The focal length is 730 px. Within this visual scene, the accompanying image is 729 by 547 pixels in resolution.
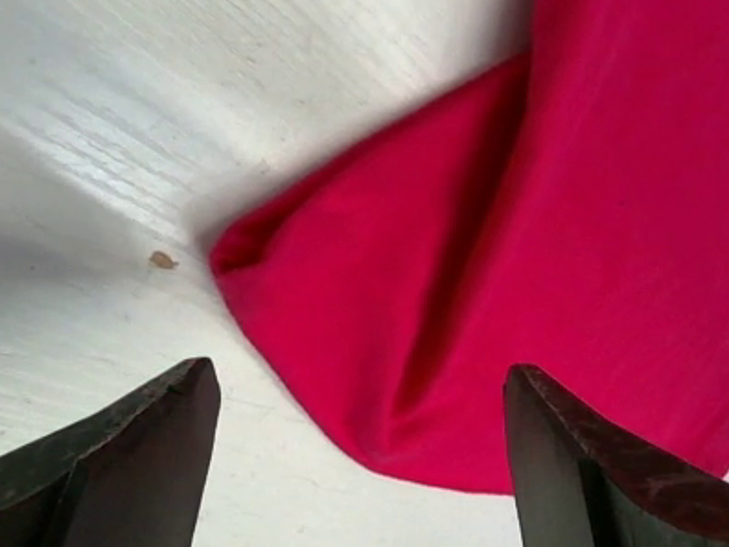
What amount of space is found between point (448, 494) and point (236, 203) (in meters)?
0.21

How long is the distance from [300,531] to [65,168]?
0.18m

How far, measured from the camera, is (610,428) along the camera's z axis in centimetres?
10.4

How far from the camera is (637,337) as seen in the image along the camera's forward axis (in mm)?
334

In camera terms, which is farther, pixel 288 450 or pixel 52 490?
pixel 288 450

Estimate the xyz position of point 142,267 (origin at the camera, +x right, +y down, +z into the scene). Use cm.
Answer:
(-4.8, -0.1, 15.9)

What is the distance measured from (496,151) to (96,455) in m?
0.13

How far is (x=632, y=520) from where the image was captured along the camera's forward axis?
0.07 meters

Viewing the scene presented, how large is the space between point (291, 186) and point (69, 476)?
9.5cm

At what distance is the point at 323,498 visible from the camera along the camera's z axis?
0.868 feet

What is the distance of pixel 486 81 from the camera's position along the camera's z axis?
178 mm

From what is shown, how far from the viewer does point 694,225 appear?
29.6cm

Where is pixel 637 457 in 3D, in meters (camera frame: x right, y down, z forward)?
(0.035, 0.024, 0.091)

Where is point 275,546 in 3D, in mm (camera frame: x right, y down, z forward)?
(-33, 101, 266)

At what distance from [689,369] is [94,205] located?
359mm

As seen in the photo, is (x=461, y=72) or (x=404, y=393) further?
(x=404, y=393)

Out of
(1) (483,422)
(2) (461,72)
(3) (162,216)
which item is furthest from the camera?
(1) (483,422)

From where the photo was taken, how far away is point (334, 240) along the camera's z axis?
18.0 centimetres

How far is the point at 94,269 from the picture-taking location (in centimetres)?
15.2

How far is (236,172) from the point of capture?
0.16 m

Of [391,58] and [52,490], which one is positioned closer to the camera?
[52,490]

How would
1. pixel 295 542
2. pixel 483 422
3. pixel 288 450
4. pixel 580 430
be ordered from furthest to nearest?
pixel 483 422, pixel 295 542, pixel 288 450, pixel 580 430

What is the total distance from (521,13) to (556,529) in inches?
4.88
